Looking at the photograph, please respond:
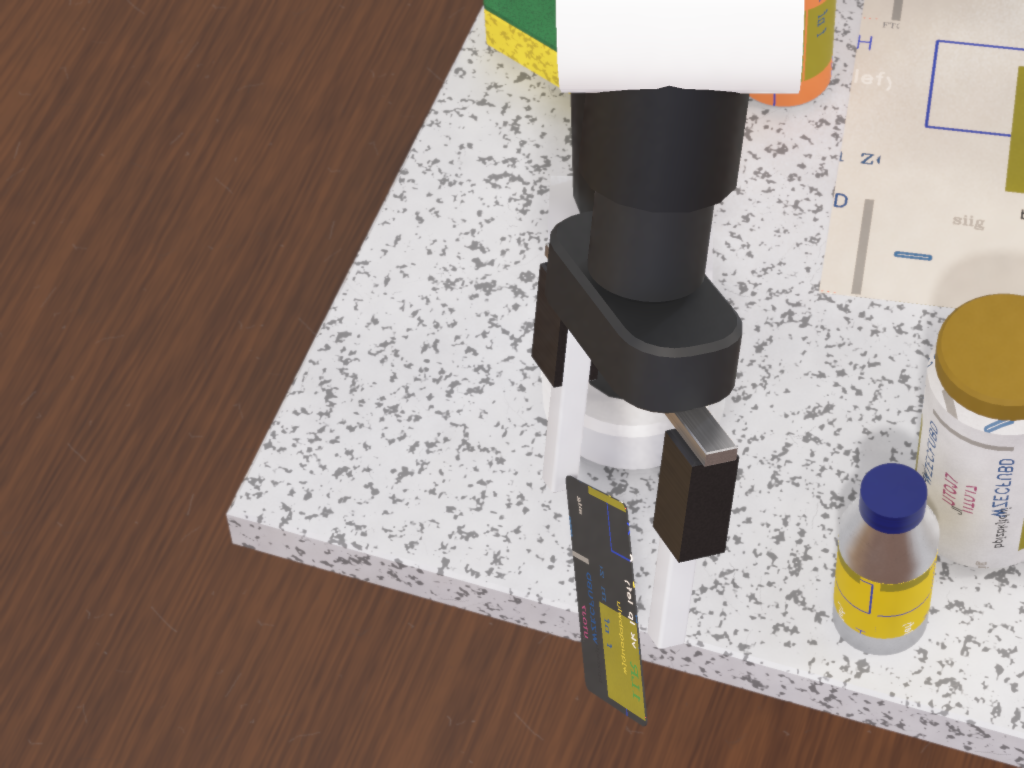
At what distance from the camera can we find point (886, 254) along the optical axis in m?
1.486

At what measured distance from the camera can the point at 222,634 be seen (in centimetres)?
208.1

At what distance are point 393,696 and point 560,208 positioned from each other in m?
0.798

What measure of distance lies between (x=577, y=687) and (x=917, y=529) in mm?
791

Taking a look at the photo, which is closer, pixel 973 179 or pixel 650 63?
pixel 650 63

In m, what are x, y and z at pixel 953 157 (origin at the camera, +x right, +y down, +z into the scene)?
(0.237, -0.122, 1.524)

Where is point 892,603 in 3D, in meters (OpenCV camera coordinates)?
(0.175, 0.101, 1.303)

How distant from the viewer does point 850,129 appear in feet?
5.051

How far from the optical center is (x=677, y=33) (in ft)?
2.880

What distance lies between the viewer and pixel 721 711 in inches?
79.66

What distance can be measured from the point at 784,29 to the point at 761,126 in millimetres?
672

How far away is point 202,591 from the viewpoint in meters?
2.104

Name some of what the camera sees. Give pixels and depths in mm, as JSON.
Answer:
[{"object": "bottle", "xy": [886, 562], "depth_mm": 1280}]

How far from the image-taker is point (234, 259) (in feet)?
7.534

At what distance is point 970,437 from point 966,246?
0.229 m

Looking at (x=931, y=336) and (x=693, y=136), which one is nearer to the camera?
(x=693, y=136)

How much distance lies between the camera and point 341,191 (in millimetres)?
2335
